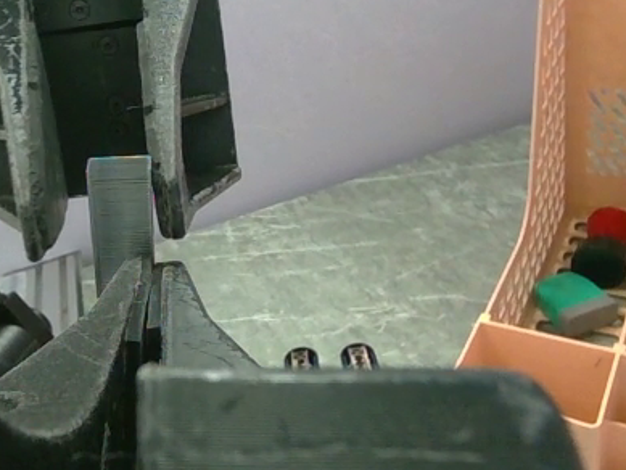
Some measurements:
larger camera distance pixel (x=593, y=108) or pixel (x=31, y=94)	Pixel (x=593, y=108)
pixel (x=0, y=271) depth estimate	787 mm
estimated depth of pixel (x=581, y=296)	598 mm
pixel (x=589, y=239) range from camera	629 mm
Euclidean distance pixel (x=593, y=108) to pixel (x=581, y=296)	164 mm
